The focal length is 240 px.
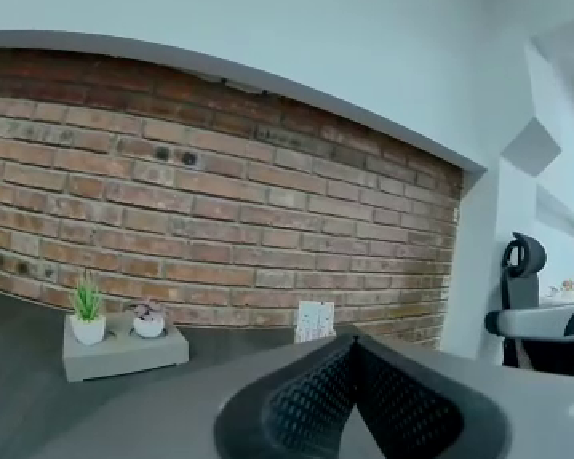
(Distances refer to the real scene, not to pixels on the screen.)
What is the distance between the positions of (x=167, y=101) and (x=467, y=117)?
1.039 meters

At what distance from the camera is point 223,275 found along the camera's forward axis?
2.209 ft

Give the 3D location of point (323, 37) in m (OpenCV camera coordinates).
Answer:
(0.072, -0.528, 0.557)

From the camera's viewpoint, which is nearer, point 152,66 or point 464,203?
point 152,66

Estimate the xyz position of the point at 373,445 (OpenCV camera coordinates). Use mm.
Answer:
(108, 332, 281)

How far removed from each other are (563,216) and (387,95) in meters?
2.185

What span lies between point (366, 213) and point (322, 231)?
0.566 feet

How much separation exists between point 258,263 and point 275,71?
1.650 feet

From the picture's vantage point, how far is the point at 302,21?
540 millimetres

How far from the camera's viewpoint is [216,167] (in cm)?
65.4

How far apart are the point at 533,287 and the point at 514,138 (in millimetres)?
670

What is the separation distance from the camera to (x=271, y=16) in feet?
1.707

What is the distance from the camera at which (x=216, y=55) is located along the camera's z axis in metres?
0.503

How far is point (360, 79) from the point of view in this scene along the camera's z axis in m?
0.593

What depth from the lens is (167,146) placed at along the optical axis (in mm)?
619

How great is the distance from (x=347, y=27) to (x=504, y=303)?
1.002 m

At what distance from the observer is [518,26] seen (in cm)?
54.6

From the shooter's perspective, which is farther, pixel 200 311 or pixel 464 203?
pixel 464 203

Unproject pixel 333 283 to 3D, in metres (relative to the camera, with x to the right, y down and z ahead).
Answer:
(0.143, 0.175, 0.755)

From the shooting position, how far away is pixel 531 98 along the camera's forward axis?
1.790ft
